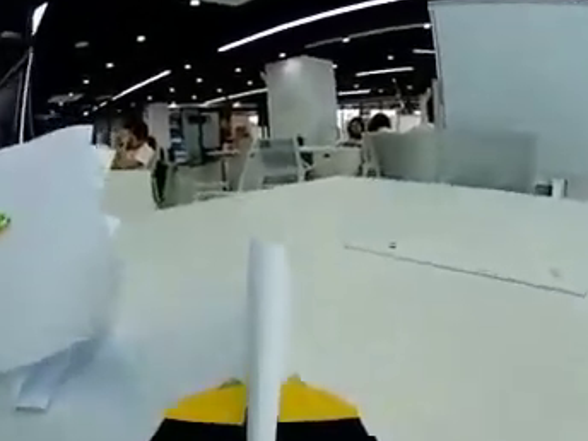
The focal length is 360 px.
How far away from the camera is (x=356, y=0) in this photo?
381.6 centimetres

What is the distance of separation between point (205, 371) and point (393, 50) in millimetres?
5644

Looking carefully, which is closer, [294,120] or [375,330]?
[375,330]

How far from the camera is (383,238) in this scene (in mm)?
464

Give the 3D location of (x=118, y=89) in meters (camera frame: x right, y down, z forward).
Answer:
(-2.733, -2.095, 4.953)

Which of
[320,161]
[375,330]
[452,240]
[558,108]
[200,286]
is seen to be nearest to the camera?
[375,330]

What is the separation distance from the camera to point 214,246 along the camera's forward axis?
1.485 ft

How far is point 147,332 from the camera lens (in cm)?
24.2

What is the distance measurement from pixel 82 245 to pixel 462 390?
28.0 centimetres

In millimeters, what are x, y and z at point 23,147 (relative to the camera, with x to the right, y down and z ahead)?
(-314, -87, 328)

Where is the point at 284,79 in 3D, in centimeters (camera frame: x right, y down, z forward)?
(-11.9, -222.4, 538.5)

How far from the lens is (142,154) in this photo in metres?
2.536

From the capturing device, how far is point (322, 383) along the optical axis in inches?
7.37

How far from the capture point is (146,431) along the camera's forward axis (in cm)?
14.4

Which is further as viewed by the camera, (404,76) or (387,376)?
(404,76)

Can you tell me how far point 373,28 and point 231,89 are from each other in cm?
241.4

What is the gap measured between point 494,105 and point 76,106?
19.365 feet

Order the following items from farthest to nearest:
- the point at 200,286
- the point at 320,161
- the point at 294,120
the point at 294,120, the point at 320,161, the point at 200,286

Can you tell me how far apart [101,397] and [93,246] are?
123 mm

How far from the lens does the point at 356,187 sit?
936 millimetres

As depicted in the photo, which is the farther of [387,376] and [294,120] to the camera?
[294,120]

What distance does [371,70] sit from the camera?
5.178m

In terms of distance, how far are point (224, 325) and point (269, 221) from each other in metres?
0.340
